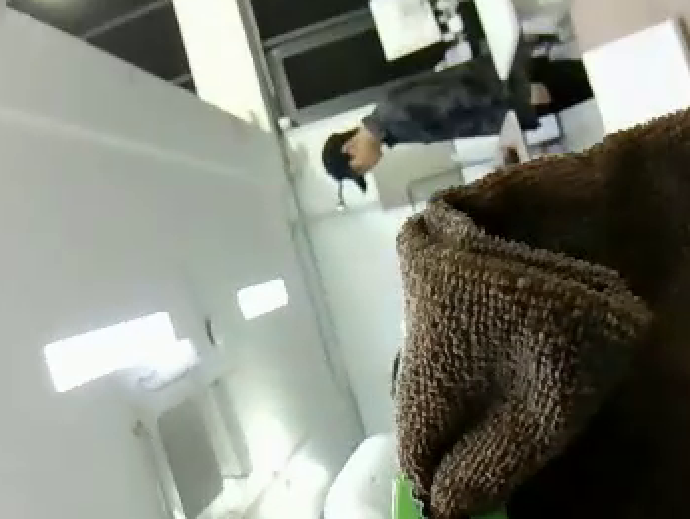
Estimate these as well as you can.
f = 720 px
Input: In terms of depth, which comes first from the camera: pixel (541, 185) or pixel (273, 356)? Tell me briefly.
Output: Closer: pixel (541, 185)
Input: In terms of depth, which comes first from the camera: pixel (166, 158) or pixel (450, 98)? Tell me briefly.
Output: Closer: pixel (450, 98)
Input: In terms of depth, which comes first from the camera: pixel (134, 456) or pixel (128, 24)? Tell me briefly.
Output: Closer: pixel (134, 456)
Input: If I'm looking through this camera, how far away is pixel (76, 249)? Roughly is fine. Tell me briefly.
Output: 283 cm, roughly.
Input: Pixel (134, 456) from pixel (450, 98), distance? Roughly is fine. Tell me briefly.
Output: Approximately 184 cm.
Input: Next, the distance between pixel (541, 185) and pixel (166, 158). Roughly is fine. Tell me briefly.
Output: ~405 cm
